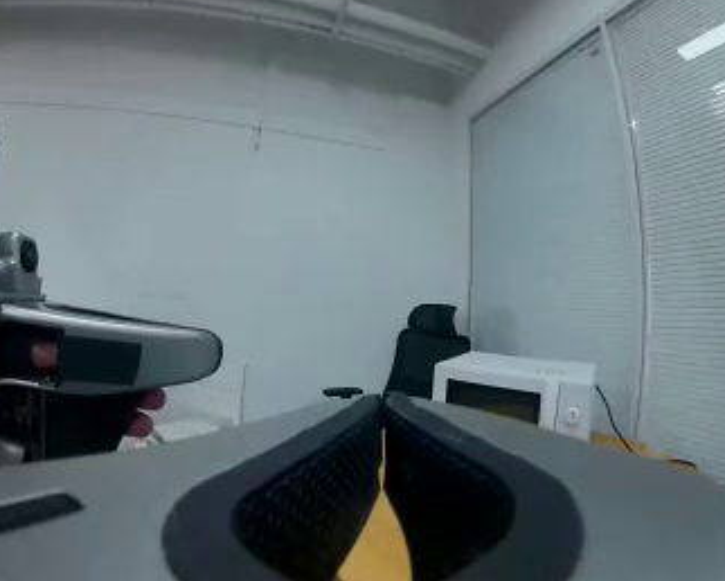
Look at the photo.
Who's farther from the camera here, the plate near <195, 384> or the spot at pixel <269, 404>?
No plate in this image.
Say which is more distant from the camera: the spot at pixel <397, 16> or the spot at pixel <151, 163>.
The spot at pixel <151, 163>.
